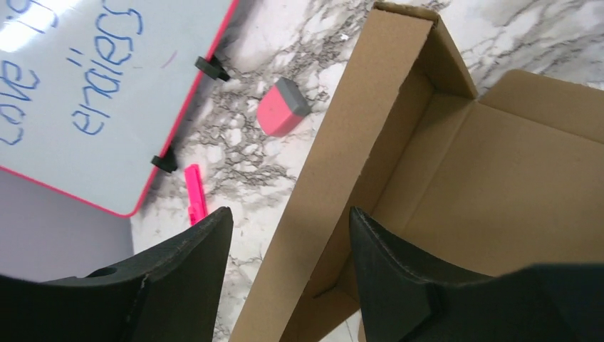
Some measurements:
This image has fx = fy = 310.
The cardboard at pixel (472, 172) would fall on which page of a book spread, left or right, if the image is printed mirrored?
left
Where would you grab the cardboard at pixel (472, 172), its left or right side, to pull it in toward the middle of the image?
left
